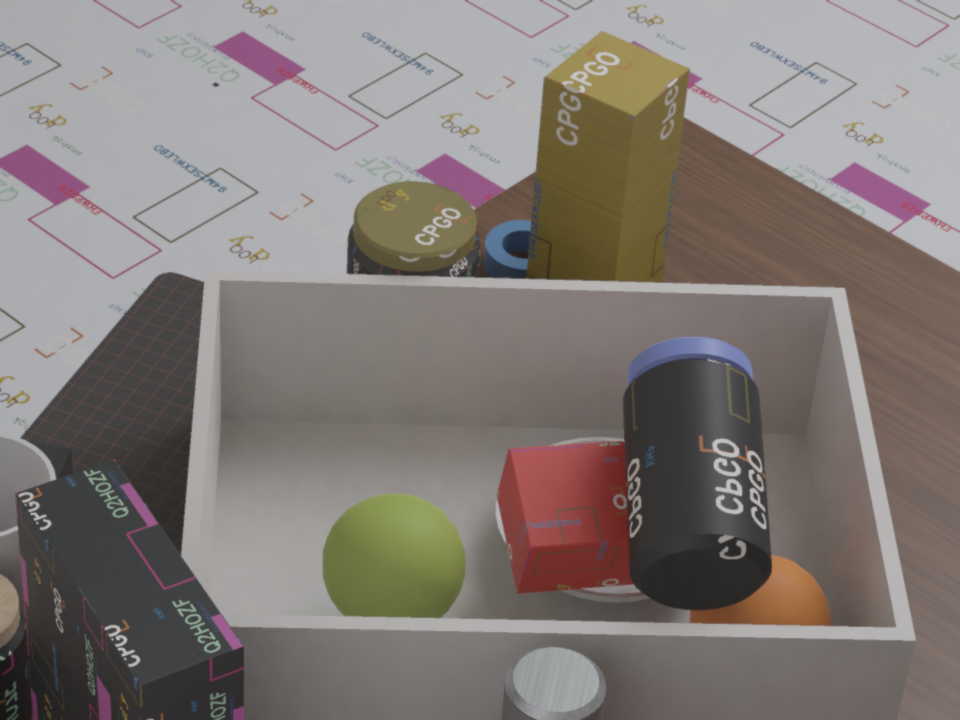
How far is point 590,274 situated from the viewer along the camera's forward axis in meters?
1.75

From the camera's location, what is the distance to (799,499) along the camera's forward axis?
1.68m

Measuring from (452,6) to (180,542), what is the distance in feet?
5.53

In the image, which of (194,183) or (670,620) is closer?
(670,620)

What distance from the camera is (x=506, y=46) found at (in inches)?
124.27

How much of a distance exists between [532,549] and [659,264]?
352 mm

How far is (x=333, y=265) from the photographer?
2.83 metres

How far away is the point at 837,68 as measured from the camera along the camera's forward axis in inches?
124.44

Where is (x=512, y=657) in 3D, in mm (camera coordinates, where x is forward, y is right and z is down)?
(1434, 18, 162)

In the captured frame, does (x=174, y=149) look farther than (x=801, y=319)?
Yes

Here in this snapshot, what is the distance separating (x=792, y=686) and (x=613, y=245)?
379 mm

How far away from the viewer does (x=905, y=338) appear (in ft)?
5.95

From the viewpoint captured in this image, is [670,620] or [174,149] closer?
[670,620]

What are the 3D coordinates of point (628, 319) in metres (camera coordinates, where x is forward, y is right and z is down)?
(1.660, 0.093, -0.025)

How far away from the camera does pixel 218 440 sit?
1.68 metres

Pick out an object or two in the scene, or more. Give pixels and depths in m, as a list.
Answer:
- jar (695, 475): 1.452 m

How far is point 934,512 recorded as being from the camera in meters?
1.68

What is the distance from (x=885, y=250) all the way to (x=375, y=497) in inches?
20.74
